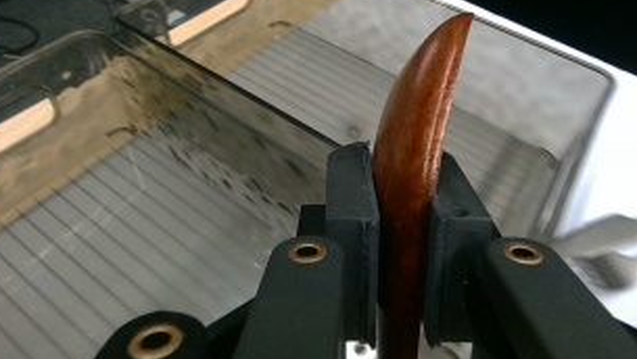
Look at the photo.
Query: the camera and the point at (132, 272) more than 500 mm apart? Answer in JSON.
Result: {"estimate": false}
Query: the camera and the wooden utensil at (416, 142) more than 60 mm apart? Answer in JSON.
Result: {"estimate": true}
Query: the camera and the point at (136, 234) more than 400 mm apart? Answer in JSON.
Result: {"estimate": false}
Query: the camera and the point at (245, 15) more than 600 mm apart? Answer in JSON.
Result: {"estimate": false}
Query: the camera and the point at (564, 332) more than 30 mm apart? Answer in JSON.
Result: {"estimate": true}
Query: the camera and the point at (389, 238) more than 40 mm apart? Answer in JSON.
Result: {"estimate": true}
